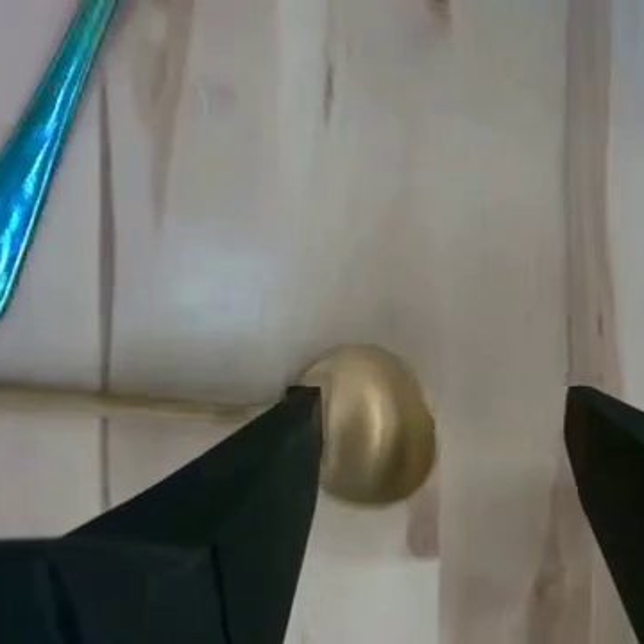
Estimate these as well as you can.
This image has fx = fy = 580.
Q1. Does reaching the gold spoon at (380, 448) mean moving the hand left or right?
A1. left

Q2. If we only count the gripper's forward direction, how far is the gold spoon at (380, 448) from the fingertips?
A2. Estimated 0.026 meters.

